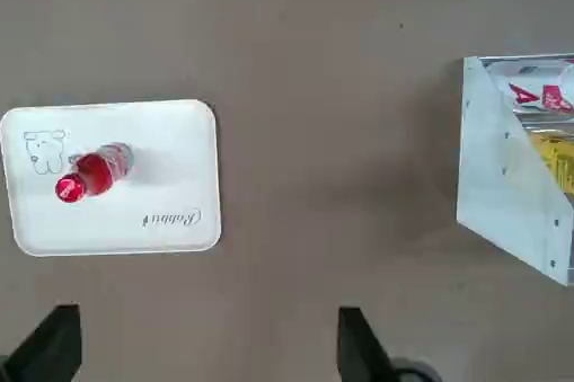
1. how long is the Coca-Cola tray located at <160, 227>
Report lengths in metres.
0.313 metres
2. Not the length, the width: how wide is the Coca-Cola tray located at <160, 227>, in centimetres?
22.3 centimetres
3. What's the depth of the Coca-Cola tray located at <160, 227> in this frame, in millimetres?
650 millimetres
